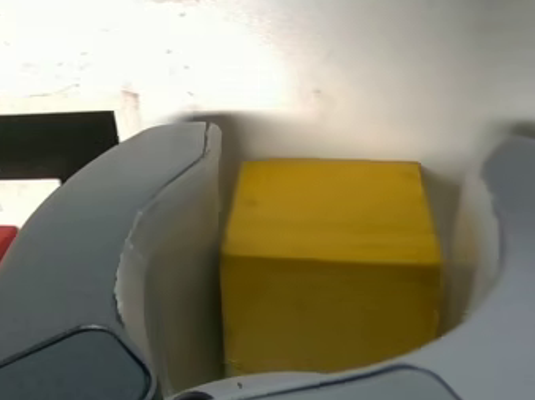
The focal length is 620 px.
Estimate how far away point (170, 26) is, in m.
0.136
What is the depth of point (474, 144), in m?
0.138
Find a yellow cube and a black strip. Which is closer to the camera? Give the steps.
Yellow cube: at (330, 249), depth: about 11.6 cm
Black strip: at (45, 146), depth: about 15.6 cm
Depths: 11.6 < 15.6
Closer: yellow cube
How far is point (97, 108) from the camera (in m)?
0.149
